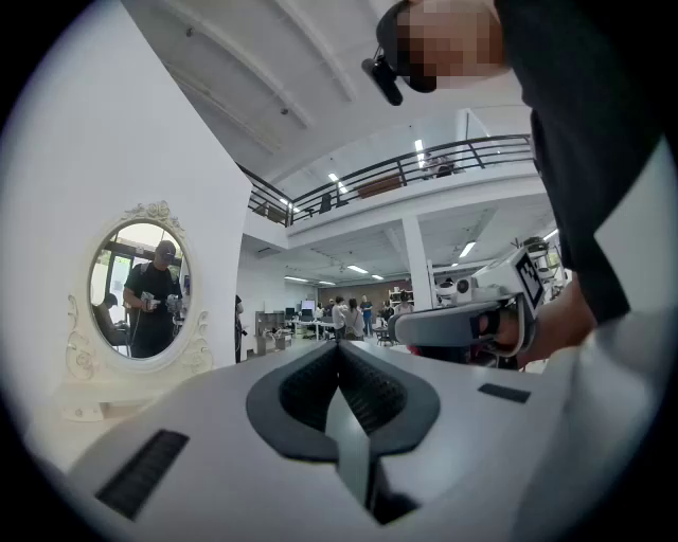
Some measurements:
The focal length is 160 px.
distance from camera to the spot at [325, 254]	3.79 m.
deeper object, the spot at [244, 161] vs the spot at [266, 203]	The spot at [244, 161].
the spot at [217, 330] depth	0.66 m.
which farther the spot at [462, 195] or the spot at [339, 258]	The spot at [339, 258].
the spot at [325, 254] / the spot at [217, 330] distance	3.21 m.
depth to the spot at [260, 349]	3.01 m.
